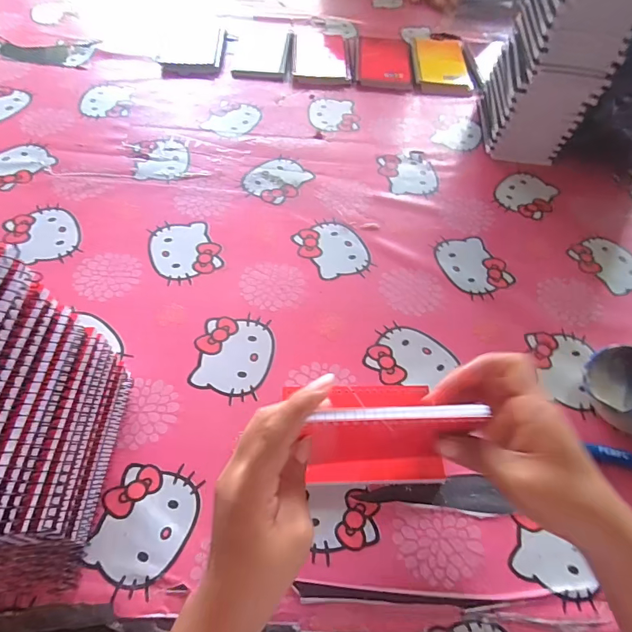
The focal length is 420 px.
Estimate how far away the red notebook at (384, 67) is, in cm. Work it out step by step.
Edge pixels: (357, 64), (411, 64)
Actual size: about 8.7 cm
Size in the image = 411 - 357 = 54 px
Depth = focal length * actual size / size in the image = 420 * 8.7 / 54 = 67.7 cm
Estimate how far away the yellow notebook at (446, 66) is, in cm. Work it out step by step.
Edge pixels: (413, 67), (467, 67)
Actual size: about 8.8 cm
Size in the image = 467 - 413 = 54 px
Depth = focal length * actual size / size in the image = 420 * 8.8 / 54 = 68.4 cm
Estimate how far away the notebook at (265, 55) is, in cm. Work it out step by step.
Edge pixels: (233, 57), (289, 57)
Actual size: about 9.1 cm
Size in the image = 289 - 233 = 56 px
Depth = focal length * actual size / size in the image = 420 * 9.1 / 56 = 68.2 cm
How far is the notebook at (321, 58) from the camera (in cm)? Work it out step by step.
Edge pixels: (292, 58), (348, 58)
Actual size: about 9.2 cm
Size in the image = 348 - 292 = 56 px
Depth = focal length * actual size / size in the image = 420 * 9.2 / 56 = 69.0 cm
